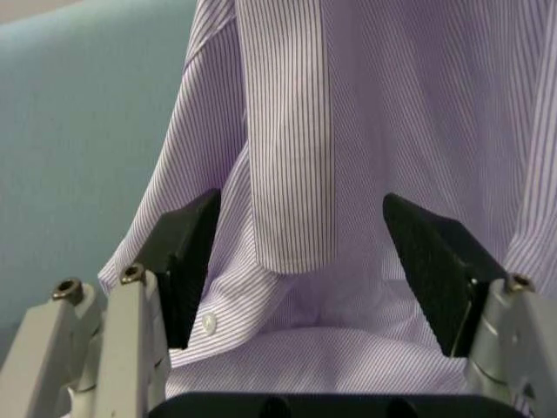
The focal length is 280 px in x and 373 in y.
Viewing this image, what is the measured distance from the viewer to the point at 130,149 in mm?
512

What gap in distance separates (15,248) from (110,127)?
0.813 feet

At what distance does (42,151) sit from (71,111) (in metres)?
0.075

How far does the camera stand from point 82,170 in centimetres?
50.5

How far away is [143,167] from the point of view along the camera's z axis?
1.720 feet

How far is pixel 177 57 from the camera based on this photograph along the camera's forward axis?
48.4 cm

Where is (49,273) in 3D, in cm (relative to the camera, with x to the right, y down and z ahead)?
(-44.0, 9.0, 54.0)

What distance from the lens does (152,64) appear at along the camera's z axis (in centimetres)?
48.2

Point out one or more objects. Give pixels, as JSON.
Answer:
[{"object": "shirt", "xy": [288, 174]}]

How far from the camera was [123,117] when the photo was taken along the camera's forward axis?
49.5cm

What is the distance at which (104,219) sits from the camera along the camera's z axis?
21.10 inches

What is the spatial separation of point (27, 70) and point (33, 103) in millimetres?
37

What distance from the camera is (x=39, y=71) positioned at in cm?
45.1

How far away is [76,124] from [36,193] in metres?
0.122

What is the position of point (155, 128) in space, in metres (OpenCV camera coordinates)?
(-0.219, -0.112, 0.509)
